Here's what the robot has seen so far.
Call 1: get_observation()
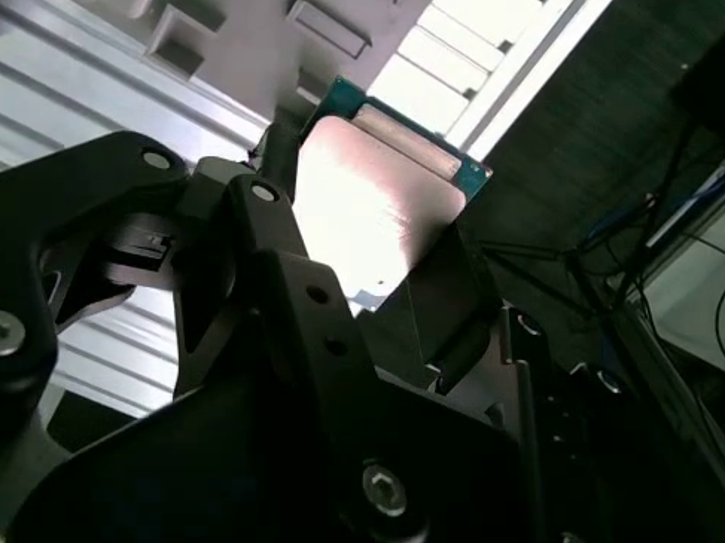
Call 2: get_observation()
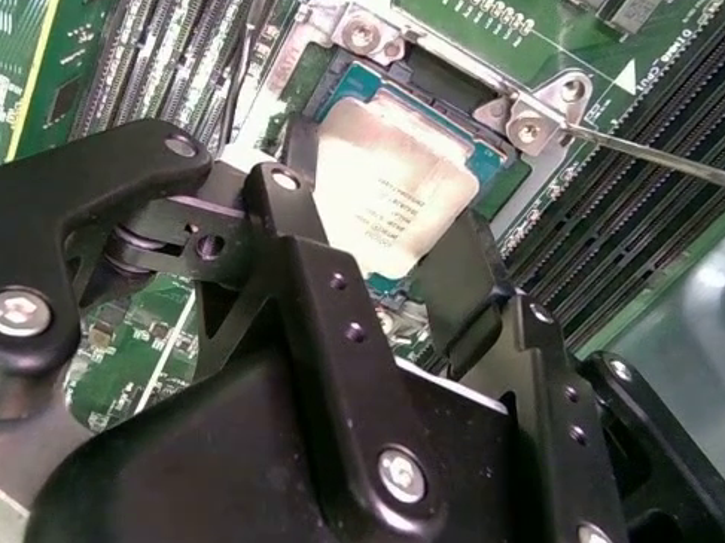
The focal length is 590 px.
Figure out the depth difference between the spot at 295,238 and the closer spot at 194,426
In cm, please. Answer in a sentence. The difference in camera distance, the spot at 295,238 minus the spot at 194,426, is 2.7 cm.
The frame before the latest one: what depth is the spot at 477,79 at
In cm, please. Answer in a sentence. Measured from the camera, the spot at 477,79 is 41.9 cm away.
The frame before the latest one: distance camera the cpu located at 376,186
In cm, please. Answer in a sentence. The distance between the camera and the cpu located at 376,186 comes out to 14.2 cm.
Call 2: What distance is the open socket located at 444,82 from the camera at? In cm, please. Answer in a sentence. From where the picture was taken, the open socket located at 444,82 is about 14.1 cm away.
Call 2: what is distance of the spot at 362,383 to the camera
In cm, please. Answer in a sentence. Along the camera's viewing axis, the spot at 362,383 is 7.3 cm out.
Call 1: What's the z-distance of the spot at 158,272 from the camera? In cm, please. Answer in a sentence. Relative to the camera, the spot at 158,272 sits at a depth of 10.3 cm.
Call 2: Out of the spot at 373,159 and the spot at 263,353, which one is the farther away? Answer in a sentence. Between the spot at 373,159 and the spot at 263,353, the object deeper in the scene is the spot at 373,159.
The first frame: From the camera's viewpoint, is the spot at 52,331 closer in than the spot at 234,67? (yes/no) yes
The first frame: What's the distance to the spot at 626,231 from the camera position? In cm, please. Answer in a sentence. From where the picture was taken, the spot at 626,231 is about 139.2 cm away.
